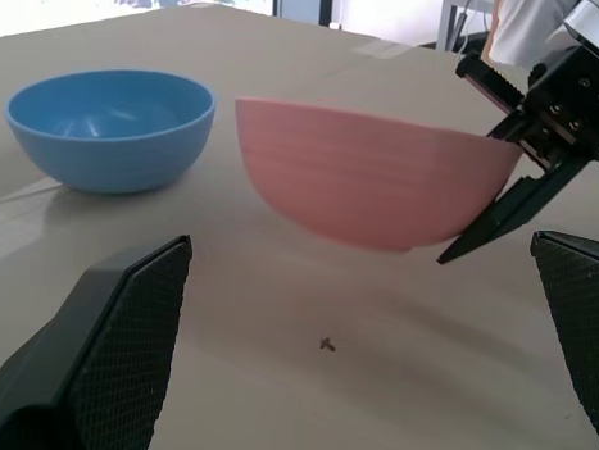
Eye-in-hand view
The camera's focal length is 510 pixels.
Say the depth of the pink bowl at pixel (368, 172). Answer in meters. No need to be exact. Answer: 0.19 m.
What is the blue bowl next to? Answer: A pink bowl
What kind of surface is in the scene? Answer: A light-coloured tabletop
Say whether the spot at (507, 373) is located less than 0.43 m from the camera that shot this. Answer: Yes.
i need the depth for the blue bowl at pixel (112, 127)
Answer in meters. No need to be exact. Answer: 0.40 m.
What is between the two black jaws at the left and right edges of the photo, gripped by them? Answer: Nothing; they are open
